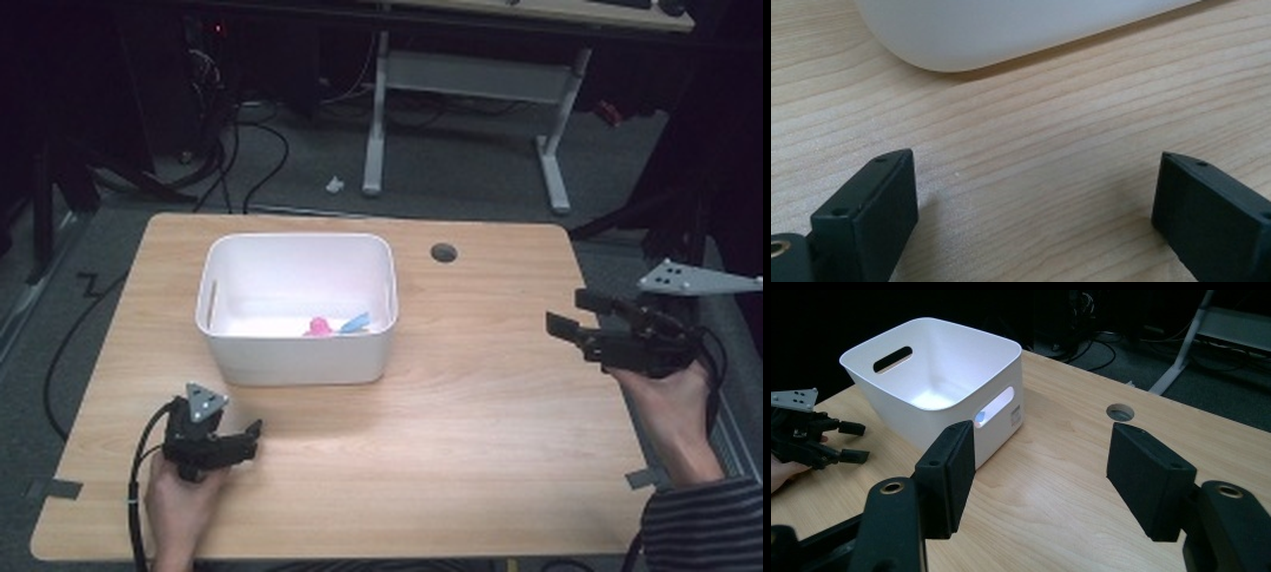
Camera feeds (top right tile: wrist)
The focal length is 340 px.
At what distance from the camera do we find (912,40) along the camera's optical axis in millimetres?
111

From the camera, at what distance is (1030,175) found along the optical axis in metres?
0.114

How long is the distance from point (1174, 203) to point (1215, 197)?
0.60 inches

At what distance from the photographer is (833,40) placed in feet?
0.453

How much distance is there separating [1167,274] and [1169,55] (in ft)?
0.288

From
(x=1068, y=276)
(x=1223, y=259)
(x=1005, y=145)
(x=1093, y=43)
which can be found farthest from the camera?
(x=1093, y=43)

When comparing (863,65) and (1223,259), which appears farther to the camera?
(863,65)

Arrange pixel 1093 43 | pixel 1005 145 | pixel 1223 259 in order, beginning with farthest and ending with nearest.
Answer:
pixel 1093 43 > pixel 1005 145 > pixel 1223 259

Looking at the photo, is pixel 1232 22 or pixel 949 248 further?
pixel 1232 22

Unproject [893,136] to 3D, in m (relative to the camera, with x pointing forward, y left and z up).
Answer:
(0.118, 0.045, 0.002)

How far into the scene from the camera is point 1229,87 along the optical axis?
137mm

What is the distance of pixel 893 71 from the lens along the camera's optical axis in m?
0.132

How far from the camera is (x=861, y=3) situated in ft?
0.354

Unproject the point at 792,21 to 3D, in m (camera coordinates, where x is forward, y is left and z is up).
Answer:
(0.143, 0.098, 0.052)

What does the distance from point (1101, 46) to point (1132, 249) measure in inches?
3.26

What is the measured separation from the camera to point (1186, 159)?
84 millimetres

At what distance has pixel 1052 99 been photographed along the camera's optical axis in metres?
0.130

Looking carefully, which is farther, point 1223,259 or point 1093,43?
point 1093,43

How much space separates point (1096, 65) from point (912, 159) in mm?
85

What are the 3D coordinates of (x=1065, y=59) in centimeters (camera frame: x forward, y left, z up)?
(14.0, -1.8, 3.3)

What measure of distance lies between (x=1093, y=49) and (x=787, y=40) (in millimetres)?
126

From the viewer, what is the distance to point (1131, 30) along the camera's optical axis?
0.150 m

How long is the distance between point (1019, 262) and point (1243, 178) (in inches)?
3.17
